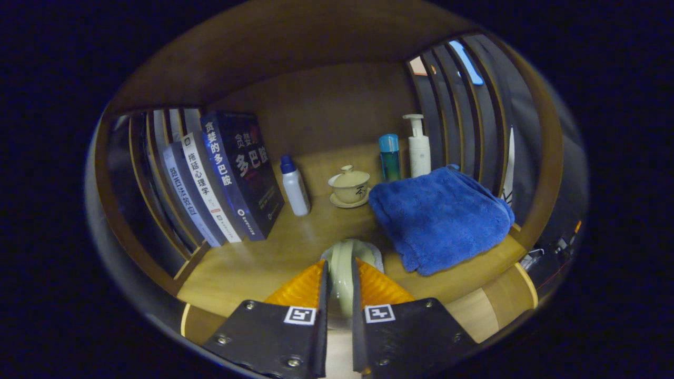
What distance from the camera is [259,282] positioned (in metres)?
0.189

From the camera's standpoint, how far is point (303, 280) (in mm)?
103

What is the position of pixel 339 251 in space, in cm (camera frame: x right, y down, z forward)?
(-0.1, 5.4, 14.3)

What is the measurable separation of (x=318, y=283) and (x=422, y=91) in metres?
0.450

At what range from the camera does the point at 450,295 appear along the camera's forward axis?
0.124 metres

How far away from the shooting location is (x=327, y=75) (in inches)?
11.88

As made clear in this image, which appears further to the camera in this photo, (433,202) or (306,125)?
(306,125)

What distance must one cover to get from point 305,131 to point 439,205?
0.320m

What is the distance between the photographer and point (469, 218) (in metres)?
0.160

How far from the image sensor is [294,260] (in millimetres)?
227

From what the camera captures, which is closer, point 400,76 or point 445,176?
point 445,176

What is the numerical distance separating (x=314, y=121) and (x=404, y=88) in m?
0.243

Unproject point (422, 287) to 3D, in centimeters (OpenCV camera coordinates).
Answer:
(8.8, 11.2, 14.6)

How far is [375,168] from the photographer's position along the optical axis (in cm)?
41.0

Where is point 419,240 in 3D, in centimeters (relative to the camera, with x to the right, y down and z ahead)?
(8.0, 5.1, 15.7)

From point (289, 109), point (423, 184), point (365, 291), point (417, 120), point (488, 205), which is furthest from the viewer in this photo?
point (289, 109)

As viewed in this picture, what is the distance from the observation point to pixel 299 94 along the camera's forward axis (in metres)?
0.319

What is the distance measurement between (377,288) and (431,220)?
12.0cm

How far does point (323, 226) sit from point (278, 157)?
0.713 ft

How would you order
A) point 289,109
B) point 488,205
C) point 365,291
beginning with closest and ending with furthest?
point 365,291 < point 488,205 < point 289,109

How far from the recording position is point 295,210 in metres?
0.337

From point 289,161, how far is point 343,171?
0.106 m

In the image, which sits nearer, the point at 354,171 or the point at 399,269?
the point at 399,269
